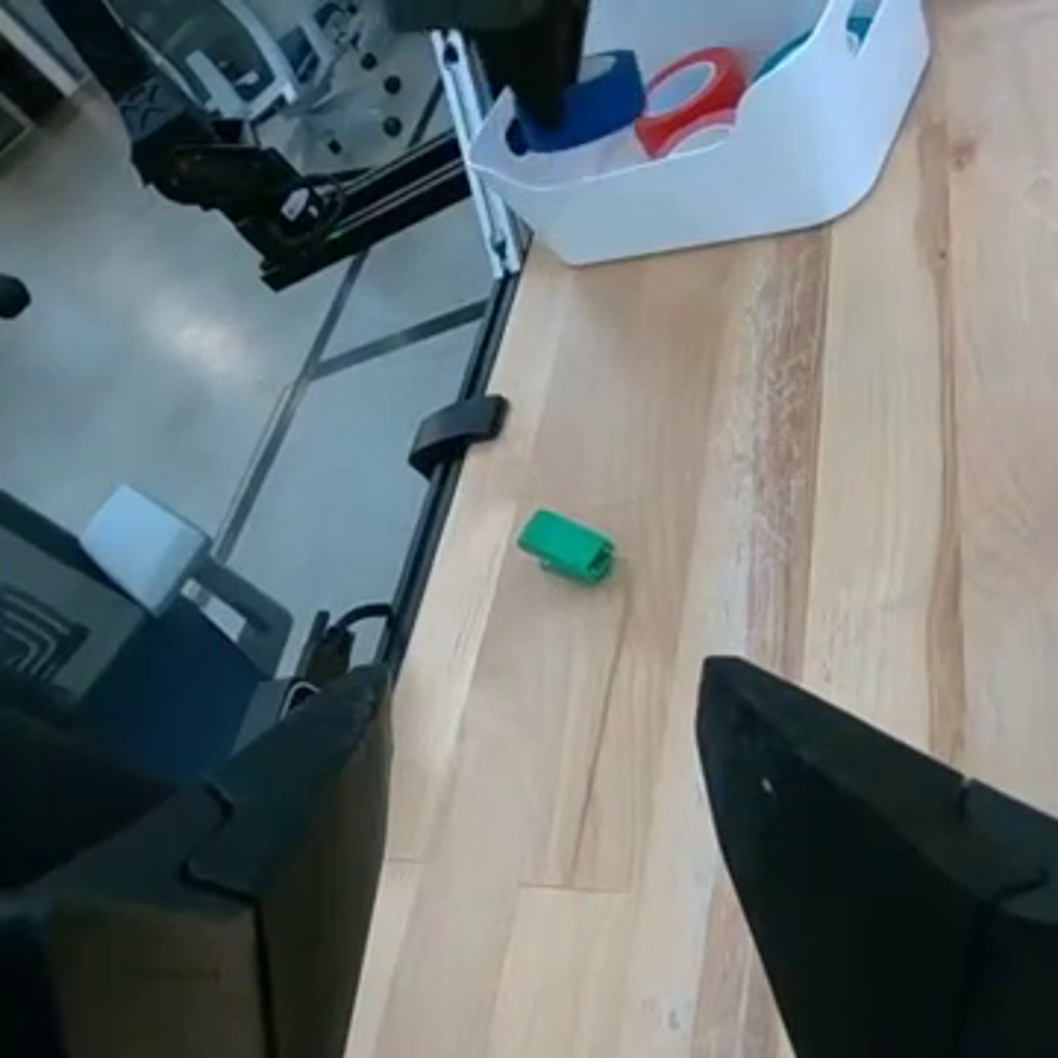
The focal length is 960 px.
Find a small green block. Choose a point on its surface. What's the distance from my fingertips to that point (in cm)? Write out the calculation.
Where the fingertips would meet: at (542, 697), depth ~ 10.9 cm
Small green block: at (574, 548), depth ~ 37.9 cm
Forward = object depth - fingertip depth = 37.9 - 10.9 = 27.0 cm
Right of the fingertips ~ 3.9 cm
Down from the fingertips ~ -1.4 cm
Total distance = sqrt(forward**2 + right**2 + down**2) = sqrt(27.0**2 + 3.9**2 + (-1.4)**2) = 27.3 cm
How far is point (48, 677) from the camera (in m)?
1.253
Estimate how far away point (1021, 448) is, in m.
0.303
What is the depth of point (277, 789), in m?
0.073
